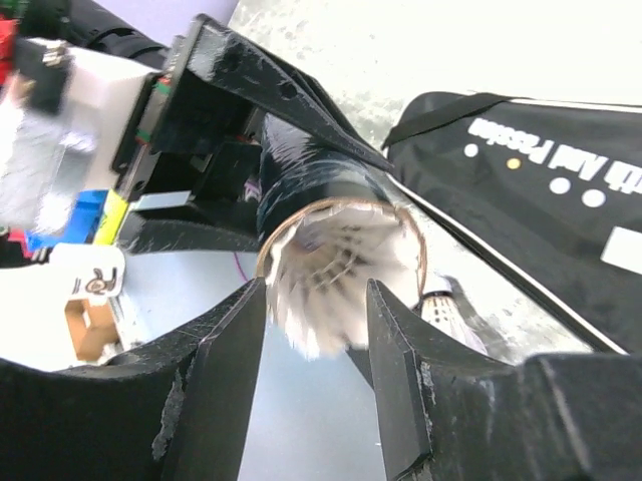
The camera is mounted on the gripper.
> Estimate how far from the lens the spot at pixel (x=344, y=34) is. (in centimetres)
Around 48.5 cm
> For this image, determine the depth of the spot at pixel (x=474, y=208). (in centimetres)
Around 33.4 cm
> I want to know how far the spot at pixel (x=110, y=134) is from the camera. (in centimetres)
Around 16.5 cm
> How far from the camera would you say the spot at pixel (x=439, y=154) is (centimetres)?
Around 36.1 cm
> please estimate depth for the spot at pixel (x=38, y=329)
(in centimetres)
Around 223.1 cm
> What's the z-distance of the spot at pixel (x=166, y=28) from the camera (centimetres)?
Around 64.7 cm
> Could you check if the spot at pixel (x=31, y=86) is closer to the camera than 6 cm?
No
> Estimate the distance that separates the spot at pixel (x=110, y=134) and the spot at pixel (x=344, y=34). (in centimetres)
Around 39.8 cm
